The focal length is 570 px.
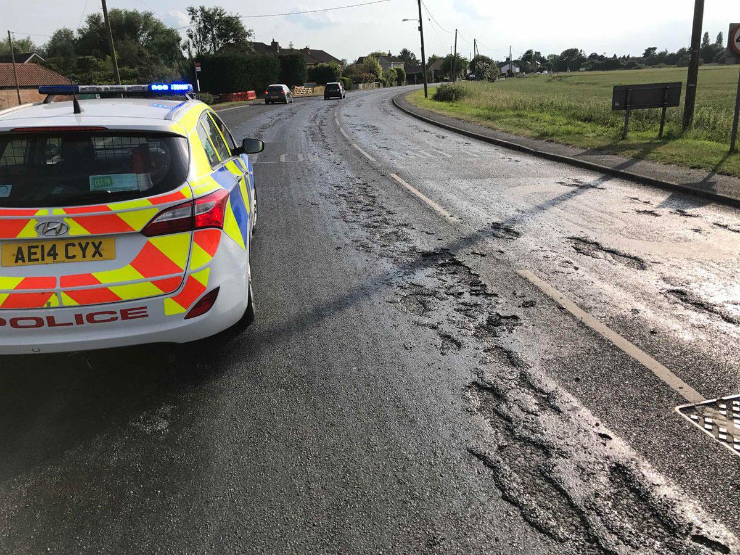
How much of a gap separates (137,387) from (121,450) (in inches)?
26.9

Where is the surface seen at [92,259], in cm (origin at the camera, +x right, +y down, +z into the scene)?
(-152, -10, 313)

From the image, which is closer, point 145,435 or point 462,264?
point 145,435

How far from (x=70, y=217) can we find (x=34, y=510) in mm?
1474

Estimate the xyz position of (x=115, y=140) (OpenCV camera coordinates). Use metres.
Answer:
(-1.54, -0.83, 3.46)

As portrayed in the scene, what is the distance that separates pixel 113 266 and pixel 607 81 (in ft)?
278

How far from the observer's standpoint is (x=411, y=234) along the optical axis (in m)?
7.00

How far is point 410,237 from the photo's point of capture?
688 centimetres

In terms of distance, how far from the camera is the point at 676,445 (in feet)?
9.39

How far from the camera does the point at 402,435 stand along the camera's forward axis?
3.01 metres

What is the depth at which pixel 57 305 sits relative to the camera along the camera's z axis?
10.1 feet

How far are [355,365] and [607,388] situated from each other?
5.12 ft

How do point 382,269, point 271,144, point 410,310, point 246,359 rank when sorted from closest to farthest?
point 246,359
point 410,310
point 382,269
point 271,144

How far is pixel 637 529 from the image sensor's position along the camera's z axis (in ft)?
7.68

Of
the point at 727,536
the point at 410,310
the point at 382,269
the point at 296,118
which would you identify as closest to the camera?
the point at 727,536

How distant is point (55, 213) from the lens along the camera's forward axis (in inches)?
122

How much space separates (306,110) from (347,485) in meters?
34.2

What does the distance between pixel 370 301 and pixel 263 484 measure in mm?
2394

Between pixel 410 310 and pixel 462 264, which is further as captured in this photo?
pixel 462 264

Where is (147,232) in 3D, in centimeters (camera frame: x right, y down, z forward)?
(-125, -25, 320)

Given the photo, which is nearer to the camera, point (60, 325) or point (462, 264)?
point (60, 325)

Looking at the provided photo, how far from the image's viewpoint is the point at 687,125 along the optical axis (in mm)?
15312

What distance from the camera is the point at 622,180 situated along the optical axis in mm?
10617
